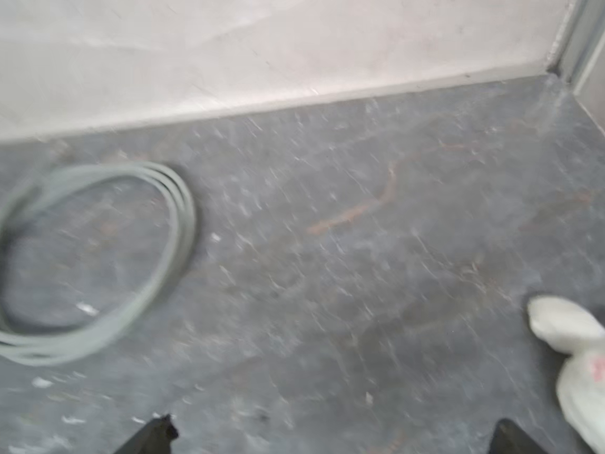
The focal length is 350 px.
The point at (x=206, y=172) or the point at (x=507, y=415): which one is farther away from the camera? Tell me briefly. The point at (x=206, y=172) is more distant.
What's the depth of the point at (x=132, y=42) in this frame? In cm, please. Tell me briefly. Maybe 39.4 centimetres.
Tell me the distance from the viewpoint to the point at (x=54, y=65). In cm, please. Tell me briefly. I'd estimate 41.1 centimetres.
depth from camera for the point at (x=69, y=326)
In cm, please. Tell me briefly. Around 28.8 centimetres.
